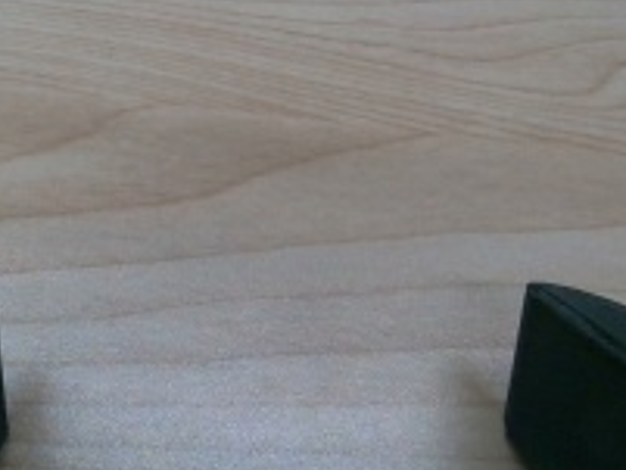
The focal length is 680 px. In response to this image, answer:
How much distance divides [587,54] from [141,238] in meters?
0.103

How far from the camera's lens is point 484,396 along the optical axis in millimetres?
111

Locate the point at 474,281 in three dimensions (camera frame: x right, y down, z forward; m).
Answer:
(0.027, 0.008, 0.123)

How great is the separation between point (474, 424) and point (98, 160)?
0.080 meters

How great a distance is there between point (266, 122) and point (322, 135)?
0.44 inches

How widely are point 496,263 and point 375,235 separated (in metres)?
0.021

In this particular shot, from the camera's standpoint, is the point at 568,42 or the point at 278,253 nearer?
the point at 278,253

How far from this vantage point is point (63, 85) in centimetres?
13.4

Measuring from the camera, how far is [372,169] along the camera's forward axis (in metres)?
0.133

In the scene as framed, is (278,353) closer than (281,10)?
Yes

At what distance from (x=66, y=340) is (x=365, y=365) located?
1.92 inches

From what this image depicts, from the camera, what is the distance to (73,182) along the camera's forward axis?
0.122m

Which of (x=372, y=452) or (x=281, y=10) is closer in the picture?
(x=372, y=452)

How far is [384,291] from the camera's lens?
4.68 inches

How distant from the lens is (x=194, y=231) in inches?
4.71

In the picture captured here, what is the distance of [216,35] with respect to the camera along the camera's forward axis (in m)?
0.147

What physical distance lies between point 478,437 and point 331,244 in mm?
40

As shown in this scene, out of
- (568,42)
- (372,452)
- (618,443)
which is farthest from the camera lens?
(568,42)

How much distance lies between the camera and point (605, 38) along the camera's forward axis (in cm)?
16.1

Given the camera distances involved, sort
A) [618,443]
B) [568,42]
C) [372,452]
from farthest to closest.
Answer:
1. [568,42]
2. [372,452]
3. [618,443]

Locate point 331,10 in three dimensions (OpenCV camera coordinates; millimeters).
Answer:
(3, -49, 155)

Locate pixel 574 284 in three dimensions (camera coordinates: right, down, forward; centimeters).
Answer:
(4.4, 0.9, 12.5)

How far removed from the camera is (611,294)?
125 millimetres
